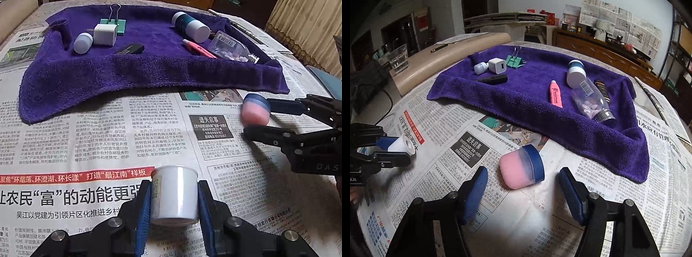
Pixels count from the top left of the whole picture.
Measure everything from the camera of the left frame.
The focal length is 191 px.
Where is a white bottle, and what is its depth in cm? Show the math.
Location: (175, 195)
Edges: (151, 195), (197, 195)
Size in pixels = 197 - 151 = 46 px
Actual size ≈ 2.6 cm
Depth = focal length · actual size / size in pixels = 191 · 2.6 / 46 = 10.8 cm
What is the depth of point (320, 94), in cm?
37.6
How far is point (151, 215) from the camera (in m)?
0.096
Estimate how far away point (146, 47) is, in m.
0.250
